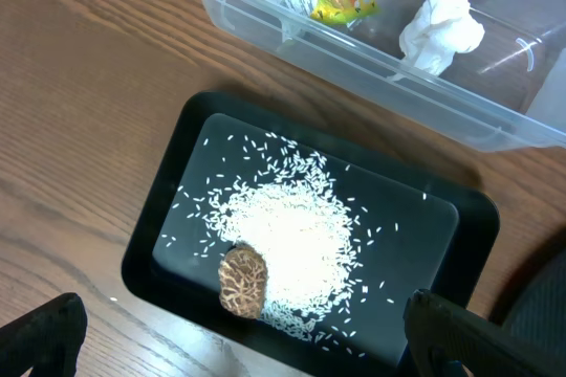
Operator: In the image from the wrist camera, what shift lines the gripper up on the tissue seen at 442,32? Use inches.
Robot: right 6.4 inches, then up 2.6 inches
Operator: How much more forward travel do the fingers need to be level with the tissue seen at 442,32? Use inches.
Robot: around 9.2 inches
